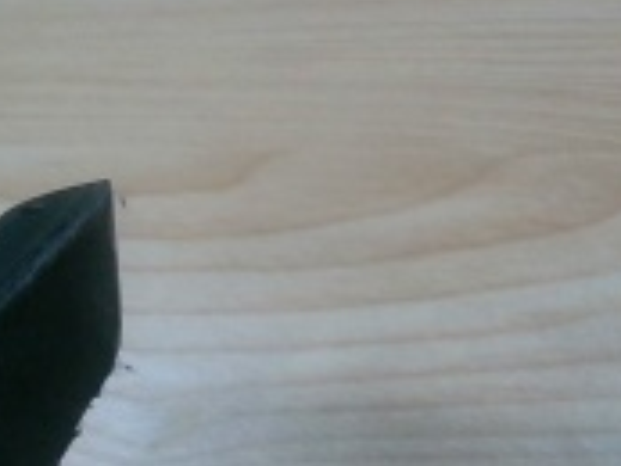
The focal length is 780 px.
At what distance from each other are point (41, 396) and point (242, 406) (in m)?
0.066

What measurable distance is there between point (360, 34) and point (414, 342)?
0.337ft

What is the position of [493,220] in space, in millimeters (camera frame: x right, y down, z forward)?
(39, -3, 164)

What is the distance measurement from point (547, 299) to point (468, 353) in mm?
20

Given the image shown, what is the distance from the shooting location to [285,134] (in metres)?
0.190

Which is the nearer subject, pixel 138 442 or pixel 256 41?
pixel 138 442

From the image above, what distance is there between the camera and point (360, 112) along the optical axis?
7.57 inches

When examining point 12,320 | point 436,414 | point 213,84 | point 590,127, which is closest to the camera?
point 12,320

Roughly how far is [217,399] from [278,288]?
0.026 m

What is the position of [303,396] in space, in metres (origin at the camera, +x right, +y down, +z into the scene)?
(-0.001, 0.029, 0.142)

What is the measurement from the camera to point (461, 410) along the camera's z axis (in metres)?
0.136

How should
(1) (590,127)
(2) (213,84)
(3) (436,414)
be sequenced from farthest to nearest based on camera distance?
(2) (213,84)
(1) (590,127)
(3) (436,414)

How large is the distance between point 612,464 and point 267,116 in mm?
113

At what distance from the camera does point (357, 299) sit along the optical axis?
154 millimetres

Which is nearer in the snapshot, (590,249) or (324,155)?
(590,249)

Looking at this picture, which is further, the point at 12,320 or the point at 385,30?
the point at 385,30

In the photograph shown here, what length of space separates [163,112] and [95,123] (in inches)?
0.69

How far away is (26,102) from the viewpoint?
211 millimetres

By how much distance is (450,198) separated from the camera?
0.169m

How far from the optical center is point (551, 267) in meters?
0.154

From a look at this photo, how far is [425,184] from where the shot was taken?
0.173 metres

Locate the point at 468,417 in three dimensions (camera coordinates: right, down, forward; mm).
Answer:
(27, 32, 135)

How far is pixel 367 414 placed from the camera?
137mm
